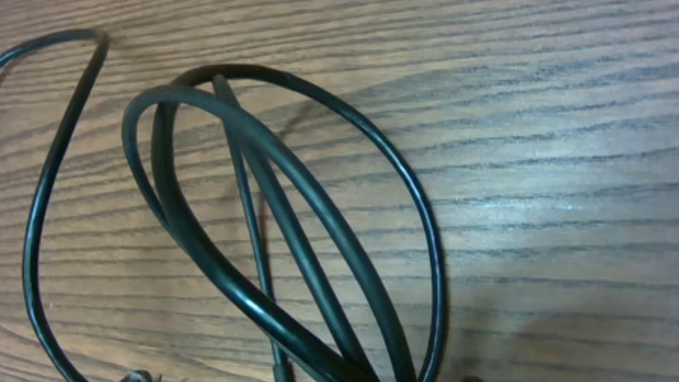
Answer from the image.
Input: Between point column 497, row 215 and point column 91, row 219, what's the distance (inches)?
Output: 7.6 inches or so.
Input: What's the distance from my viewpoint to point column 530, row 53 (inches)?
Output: 6.9 inches, roughly.
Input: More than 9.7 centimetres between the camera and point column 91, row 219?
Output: Yes.
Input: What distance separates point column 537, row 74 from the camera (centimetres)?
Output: 17.3 centimetres or so.
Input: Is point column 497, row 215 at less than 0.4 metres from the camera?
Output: Yes.
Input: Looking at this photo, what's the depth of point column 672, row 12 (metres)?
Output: Maybe 0.161 metres.
